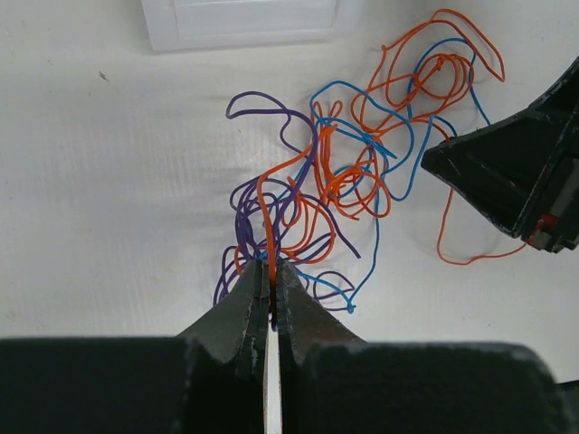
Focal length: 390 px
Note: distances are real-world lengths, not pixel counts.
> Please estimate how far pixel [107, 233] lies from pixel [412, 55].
237 mm
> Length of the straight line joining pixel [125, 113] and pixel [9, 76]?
65 mm
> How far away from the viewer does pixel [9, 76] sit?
219 mm
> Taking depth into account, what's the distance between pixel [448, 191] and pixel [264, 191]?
142 mm
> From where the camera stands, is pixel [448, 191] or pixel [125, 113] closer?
pixel [125, 113]
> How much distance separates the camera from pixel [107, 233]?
246 mm
